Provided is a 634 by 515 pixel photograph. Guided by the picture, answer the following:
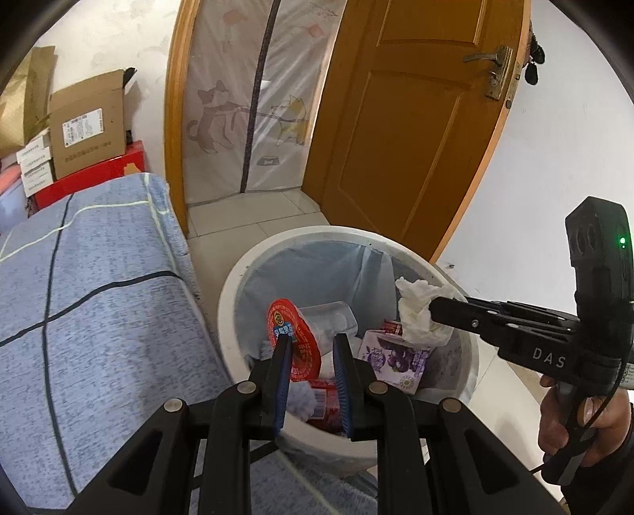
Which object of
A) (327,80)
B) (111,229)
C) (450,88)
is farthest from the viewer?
(327,80)

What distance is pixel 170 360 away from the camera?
0.449 feet

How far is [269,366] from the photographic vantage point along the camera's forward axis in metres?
0.092

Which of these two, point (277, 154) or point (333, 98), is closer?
point (333, 98)

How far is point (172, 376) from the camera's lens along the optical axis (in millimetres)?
130

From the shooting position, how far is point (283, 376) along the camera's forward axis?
0.277ft

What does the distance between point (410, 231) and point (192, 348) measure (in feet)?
2.417

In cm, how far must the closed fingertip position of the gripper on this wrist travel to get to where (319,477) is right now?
11.0

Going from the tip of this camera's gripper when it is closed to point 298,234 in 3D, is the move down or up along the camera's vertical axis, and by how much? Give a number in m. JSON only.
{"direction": "up", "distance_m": 0.081}

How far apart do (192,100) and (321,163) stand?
0.776 metres

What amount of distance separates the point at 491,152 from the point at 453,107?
17.1cm

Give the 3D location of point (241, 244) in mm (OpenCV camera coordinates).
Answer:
(-324, -145, 1047)

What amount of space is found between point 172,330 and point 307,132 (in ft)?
4.623

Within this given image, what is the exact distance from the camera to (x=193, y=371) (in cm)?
13.8

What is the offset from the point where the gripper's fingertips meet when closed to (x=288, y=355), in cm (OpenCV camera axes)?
(-1.1, -0.1, -3.1)

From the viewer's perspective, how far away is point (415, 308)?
6.57 inches

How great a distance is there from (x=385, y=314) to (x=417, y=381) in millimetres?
116

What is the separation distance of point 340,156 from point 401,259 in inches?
38.89

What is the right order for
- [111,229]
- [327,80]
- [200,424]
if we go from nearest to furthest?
[200,424], [111,229], [327,80]

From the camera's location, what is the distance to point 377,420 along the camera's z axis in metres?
0.066

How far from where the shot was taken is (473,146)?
0.454m

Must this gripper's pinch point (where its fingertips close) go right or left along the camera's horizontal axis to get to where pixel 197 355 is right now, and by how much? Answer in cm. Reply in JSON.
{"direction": "left", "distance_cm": 7.9}

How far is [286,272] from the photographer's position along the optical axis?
26.8 cm

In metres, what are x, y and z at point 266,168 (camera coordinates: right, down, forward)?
(-0.273, -0.627, 1.289)

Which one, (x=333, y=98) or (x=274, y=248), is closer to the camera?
(x=274, y=248)

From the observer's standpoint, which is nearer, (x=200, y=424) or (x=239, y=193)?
(x=200, y=424)

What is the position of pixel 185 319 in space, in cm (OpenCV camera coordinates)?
(-9.8, 3.3, 16.5)
